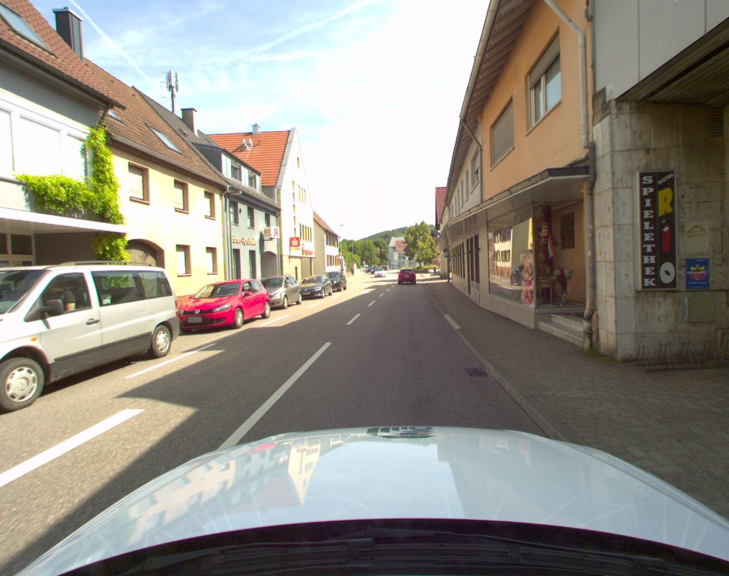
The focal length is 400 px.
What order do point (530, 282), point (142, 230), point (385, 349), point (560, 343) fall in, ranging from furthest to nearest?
1. point (142, 230)
2. point (530, 282)
3. point (385, 349)
4. point (560, 343)

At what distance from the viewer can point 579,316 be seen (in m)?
6.54

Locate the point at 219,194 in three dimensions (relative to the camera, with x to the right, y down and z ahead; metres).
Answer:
(-7.31, -4.74, 21.06)

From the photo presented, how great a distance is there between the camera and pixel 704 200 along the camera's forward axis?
5.46 m

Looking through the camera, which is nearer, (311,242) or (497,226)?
(497,226)

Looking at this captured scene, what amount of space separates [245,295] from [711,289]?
11.7 meters

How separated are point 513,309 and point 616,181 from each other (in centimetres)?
496

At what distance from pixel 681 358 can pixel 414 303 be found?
45.1 ft

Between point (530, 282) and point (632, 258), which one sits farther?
point (530, 282)

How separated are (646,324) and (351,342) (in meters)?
5.50

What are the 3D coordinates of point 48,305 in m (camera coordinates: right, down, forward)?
(-4.18, 0.21, 5.73)

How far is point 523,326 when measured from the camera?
360 inches

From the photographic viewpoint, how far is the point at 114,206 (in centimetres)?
1294

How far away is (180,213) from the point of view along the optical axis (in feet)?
57.1

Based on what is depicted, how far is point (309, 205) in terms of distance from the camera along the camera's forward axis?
133 feet

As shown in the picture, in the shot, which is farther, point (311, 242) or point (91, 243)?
point (311, 242)

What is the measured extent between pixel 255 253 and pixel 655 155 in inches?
907

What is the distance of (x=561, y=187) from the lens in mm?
6808

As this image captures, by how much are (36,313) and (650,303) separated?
8617 millimetres

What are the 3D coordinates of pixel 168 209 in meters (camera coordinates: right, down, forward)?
(-7.70, -3.10, 16.60)

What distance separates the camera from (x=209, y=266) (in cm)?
2046

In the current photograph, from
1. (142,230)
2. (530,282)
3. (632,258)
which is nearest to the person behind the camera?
(632,258)

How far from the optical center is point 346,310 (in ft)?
52.3
